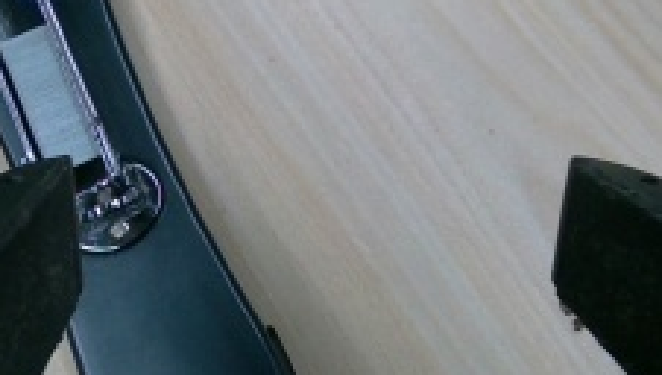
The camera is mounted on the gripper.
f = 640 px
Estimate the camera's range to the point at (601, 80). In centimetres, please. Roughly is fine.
Approximately 21 cm.
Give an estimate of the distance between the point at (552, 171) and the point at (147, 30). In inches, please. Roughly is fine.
Approximately 5 in.
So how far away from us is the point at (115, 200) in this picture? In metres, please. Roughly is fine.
Approximately 0.16 m.
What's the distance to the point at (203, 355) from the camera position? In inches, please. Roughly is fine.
Approximately 6 in.
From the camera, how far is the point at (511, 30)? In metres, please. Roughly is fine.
Approximately 0.21 m.
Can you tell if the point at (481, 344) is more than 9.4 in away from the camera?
Nope.
